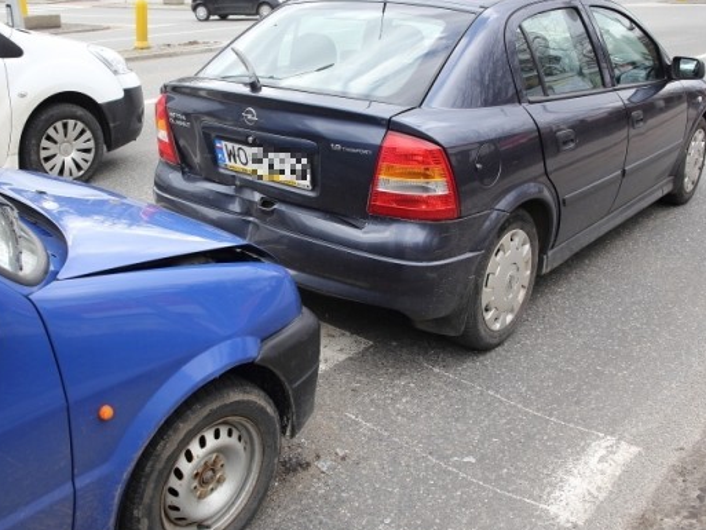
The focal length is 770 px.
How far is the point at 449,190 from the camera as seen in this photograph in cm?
318

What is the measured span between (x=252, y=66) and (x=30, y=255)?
2211 mm

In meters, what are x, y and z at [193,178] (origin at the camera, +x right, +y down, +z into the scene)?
(-0.80, -0.43, 3.79)

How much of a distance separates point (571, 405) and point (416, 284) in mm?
881

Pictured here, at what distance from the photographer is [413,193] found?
3.16 m

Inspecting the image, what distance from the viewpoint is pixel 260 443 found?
2.47m

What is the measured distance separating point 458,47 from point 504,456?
1791 millimetres

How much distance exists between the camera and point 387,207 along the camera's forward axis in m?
3.21

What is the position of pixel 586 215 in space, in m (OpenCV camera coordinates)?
(1.28, -0.27, 4.31)

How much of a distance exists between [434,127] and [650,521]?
1654 millimetres

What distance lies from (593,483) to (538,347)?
1.08m

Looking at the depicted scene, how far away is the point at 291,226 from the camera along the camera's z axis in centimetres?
340

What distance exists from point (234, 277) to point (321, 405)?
1.22 meters

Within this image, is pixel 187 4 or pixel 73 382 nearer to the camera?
pixel 73 382

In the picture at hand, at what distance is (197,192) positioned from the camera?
12.2 ft

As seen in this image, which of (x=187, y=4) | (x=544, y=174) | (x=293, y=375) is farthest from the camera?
(x=187, y=4)

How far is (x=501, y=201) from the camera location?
135 inches

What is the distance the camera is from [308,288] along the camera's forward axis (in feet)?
11.4

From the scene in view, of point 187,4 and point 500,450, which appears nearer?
point 500,450

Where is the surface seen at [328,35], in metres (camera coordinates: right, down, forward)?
(-0.13, -1.17, 3.88)

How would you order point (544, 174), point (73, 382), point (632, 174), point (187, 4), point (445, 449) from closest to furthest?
point (73, 382), point (445, 449), point (544, 174), point (632, 174), point (187, 4)

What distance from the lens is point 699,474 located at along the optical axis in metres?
3.02

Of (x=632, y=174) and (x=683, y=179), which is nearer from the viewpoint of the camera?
(x=632, y=174)
